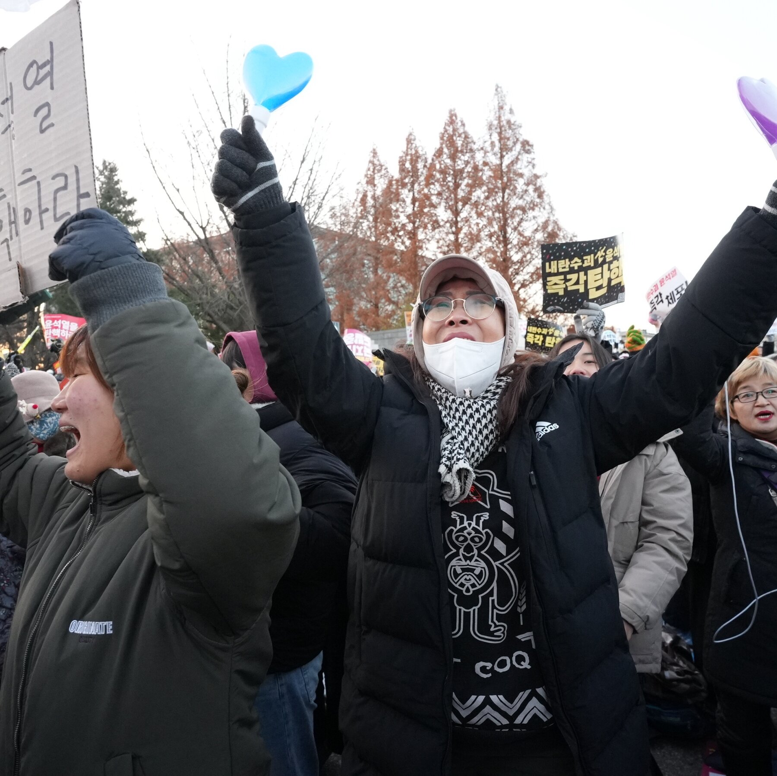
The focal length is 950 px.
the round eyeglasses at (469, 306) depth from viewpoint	6 feet
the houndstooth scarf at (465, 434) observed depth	5 feet
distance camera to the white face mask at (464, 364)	5 feet
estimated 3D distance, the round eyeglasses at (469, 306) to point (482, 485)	1 foot
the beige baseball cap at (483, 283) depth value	6 feet
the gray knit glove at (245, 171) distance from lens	5 feet
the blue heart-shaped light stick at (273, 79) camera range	4 feet
